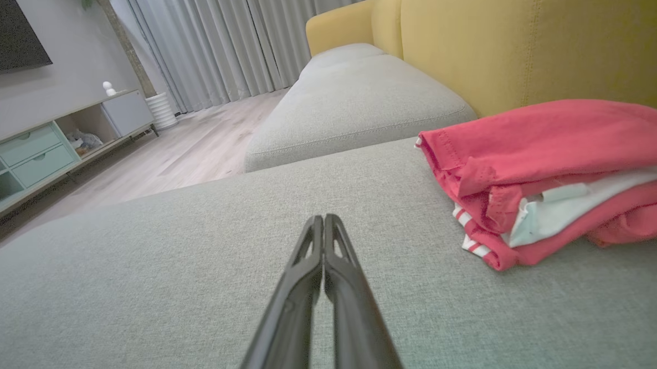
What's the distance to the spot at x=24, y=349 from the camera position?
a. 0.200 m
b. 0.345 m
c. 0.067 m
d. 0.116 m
a

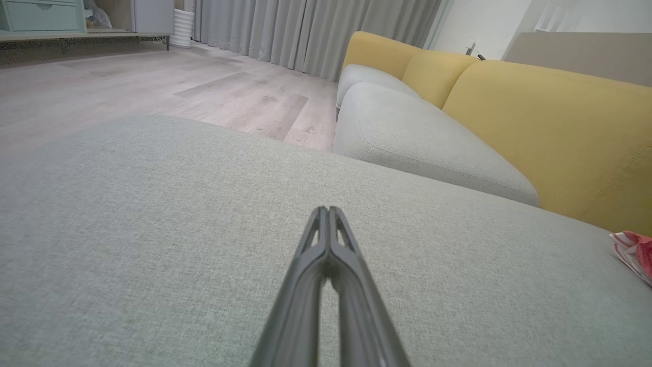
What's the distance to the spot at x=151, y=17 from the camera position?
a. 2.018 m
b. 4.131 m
a

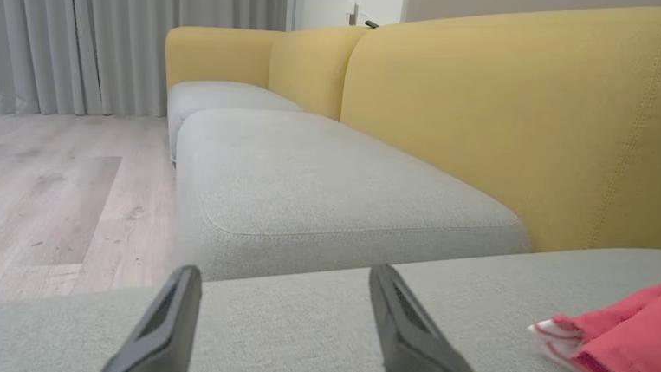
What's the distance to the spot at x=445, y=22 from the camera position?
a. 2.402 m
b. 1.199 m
b

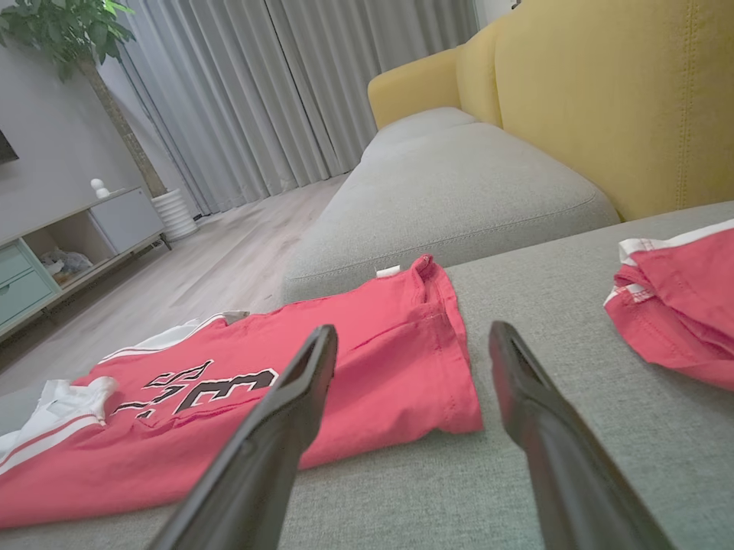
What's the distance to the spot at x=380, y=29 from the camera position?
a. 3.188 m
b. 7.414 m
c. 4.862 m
a

